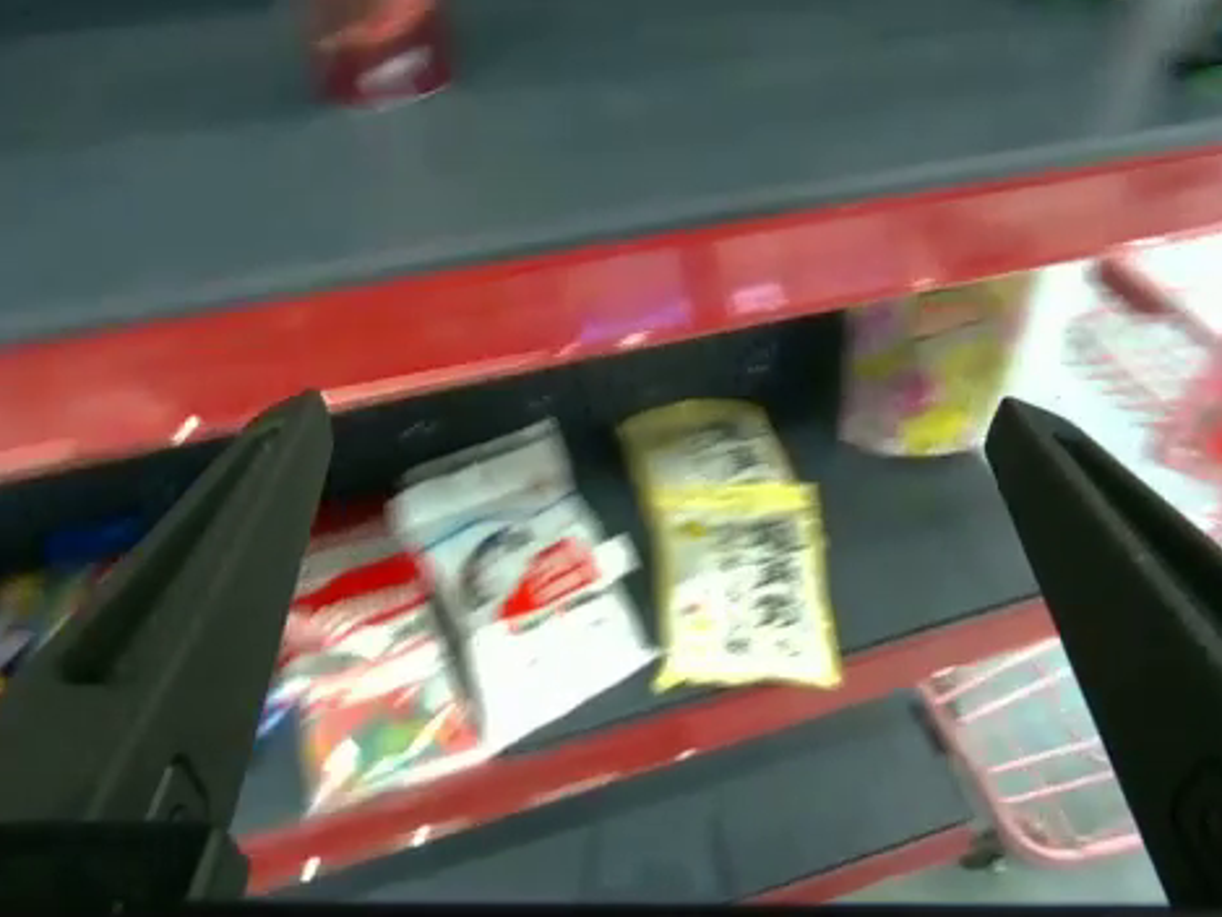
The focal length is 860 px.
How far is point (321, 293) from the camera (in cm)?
29.7
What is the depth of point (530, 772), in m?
0.617
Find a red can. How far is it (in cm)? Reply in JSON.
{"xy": [379, 42], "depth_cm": 37.8}
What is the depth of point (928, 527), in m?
0.751
